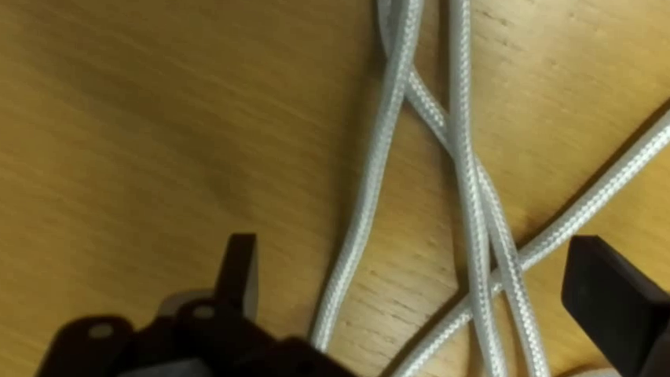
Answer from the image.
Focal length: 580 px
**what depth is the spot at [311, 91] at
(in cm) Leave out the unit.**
17.4

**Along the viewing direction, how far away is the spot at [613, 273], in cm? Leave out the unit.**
14.0

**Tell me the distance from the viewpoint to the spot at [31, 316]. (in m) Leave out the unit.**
0.191

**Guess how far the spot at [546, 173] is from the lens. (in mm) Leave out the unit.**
180

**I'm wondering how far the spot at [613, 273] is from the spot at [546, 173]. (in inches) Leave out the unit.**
1.9

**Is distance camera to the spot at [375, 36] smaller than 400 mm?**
yes

